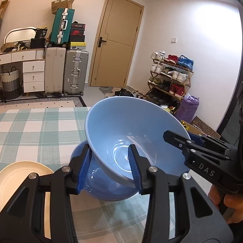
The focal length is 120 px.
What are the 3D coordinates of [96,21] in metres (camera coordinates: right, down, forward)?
(-0.516, -2.370, 1.873)

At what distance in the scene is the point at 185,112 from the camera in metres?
1.76

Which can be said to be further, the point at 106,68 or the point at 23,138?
the point at 106,68

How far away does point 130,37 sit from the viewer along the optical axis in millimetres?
2555

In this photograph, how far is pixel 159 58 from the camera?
2093 mm

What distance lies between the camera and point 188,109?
1.75 meters

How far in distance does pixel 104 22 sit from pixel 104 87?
183.2 cm

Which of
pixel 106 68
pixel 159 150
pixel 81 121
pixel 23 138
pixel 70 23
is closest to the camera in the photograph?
pixel 159 150

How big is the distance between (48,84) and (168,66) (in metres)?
2.49

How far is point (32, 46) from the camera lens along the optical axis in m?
1.23

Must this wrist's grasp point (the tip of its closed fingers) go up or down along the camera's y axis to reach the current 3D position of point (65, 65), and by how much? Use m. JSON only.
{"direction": "up", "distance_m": 1.077}

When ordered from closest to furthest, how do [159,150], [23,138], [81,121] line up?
[159,150], [23,138], [81,121]

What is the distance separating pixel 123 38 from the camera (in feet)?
8.20

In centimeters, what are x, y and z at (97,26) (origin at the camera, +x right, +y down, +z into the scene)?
(-51.4, -226.2, 197.5)

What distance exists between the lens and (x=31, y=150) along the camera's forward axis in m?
0.35

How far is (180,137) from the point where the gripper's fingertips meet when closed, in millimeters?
102

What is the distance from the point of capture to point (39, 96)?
69.20 inches

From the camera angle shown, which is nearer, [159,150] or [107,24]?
[159,150]

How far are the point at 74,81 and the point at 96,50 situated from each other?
109.9 centimetres

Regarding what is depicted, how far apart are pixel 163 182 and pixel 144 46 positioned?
3.42 meters

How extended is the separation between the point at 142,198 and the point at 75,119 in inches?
20.88

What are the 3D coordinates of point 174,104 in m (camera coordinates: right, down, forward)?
(1.013, -0.320, 2.016)

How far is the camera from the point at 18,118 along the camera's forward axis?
461 mm

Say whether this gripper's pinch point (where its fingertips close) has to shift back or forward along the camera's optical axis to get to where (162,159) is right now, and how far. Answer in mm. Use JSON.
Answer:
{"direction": "forward", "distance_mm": 53}

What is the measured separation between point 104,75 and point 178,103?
2022 mm

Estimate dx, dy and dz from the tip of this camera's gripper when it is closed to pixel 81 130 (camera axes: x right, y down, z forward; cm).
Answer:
(-18.7, 1.9, 42.8)

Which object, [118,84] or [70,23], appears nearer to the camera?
[70,23]
